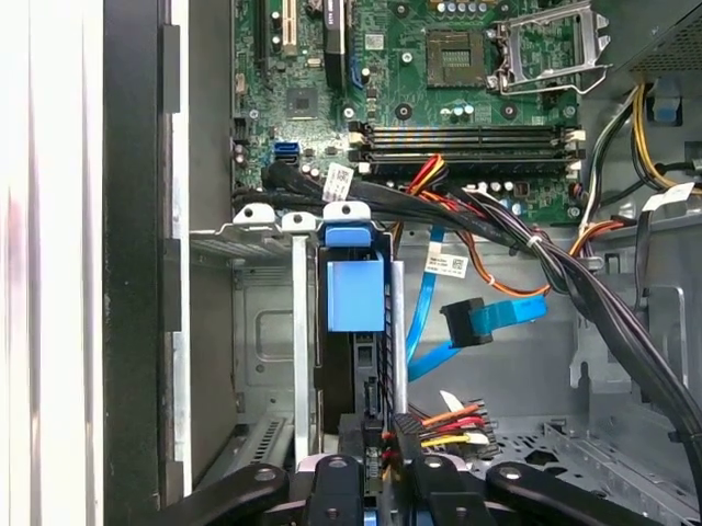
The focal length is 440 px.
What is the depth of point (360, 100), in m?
0.31
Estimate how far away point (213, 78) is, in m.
0.26
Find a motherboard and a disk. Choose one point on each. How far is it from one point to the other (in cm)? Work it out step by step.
Motherboard: at (439, 65), depth ≈ 30.6 cm
Disk: at (357, 294), depth ≈ 16.1 cm
Offset in the image plane ≈ 16.5 cm
Depth offset = 30.6 - 16.1 = 14.5 cm
Straight-line distance = √(offset in the image plane² + depth offset²) = √(16.5² + 14.5²) = 22.0 cm
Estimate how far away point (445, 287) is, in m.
0.32
